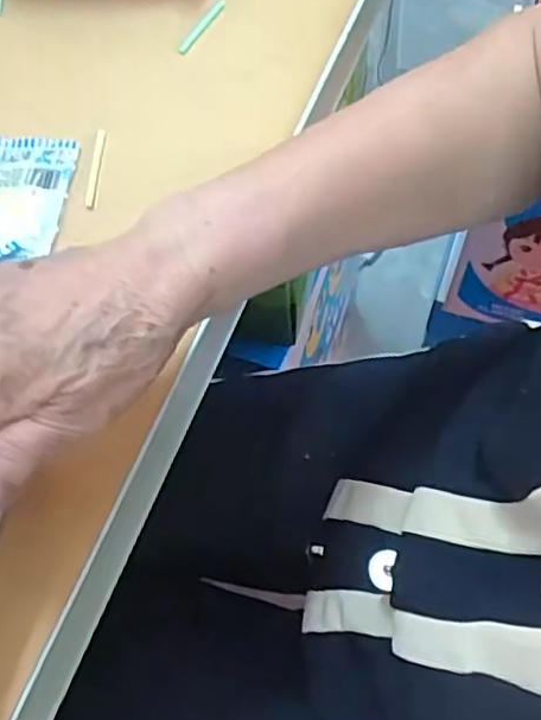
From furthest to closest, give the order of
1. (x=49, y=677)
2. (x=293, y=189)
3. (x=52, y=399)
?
(x=49, y=677), (x=293, y=189), (x=52, y=399)

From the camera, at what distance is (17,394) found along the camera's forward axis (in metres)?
0.264

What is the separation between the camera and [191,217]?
11.35 inches

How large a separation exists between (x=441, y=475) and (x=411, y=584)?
61 millimetres

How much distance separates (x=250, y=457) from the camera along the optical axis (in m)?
0.495

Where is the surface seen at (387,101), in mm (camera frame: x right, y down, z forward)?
(57, -127, 322)

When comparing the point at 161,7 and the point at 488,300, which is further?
the point at 488,300

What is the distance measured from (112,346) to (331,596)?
20.8 centimetres

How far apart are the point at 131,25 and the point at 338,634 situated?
0.427 m

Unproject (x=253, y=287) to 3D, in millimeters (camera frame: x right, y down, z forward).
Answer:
(-8, -33, 305)

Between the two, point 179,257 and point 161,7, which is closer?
point 179,257

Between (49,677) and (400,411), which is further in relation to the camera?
(400,411)

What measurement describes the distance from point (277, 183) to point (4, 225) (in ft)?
0.627

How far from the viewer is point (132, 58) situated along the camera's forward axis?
0.486 metres

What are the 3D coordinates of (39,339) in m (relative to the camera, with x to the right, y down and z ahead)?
(-0.088, -0.008, 0.267)

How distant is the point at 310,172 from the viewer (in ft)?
1.006

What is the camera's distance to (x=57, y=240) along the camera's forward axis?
40.3 centimetres

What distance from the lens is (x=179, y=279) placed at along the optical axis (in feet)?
0.925

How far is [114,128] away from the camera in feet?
1.680

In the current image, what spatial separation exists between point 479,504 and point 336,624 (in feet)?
0.416

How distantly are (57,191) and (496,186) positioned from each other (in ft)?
0.850

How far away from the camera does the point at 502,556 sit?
0.918 ft

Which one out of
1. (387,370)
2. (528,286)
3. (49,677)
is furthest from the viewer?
(528,286)
